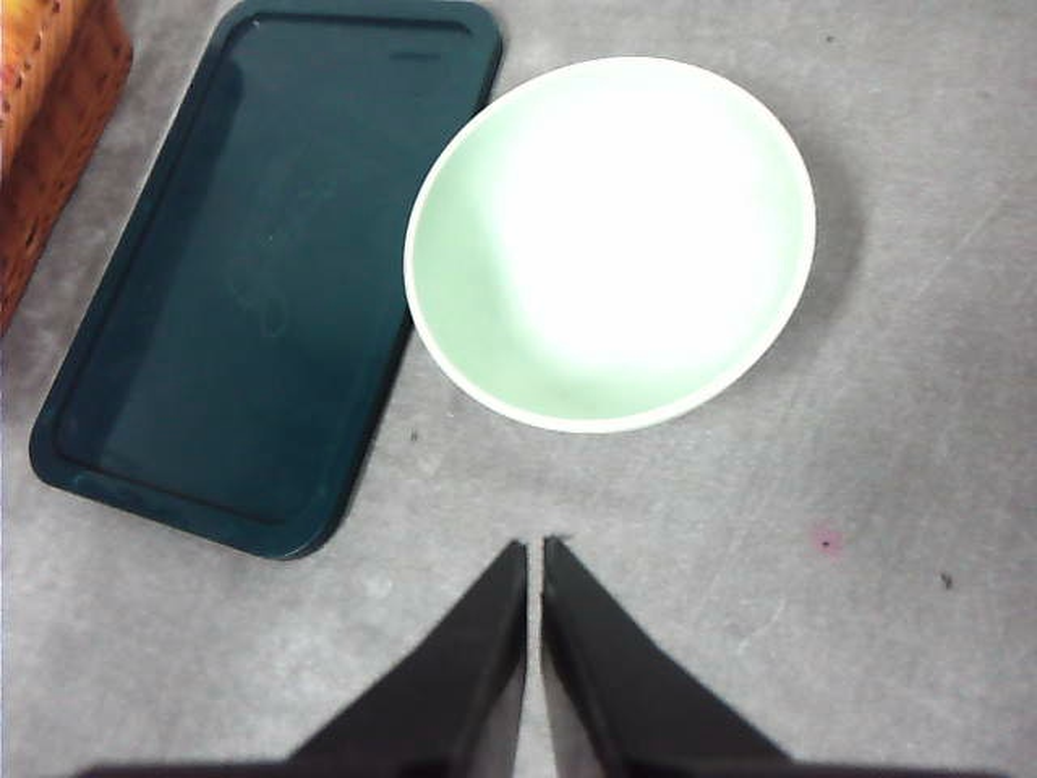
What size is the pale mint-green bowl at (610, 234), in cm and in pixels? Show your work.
Physical size ≈ 13.6 cm
Opposite edges: (436, 361), (782, 130)
Size in pixels = √((782 − 436)² + (361 − 130)²) = 416 px
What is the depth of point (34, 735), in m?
0.301
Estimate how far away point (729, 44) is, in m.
0.319
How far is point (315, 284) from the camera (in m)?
0.330
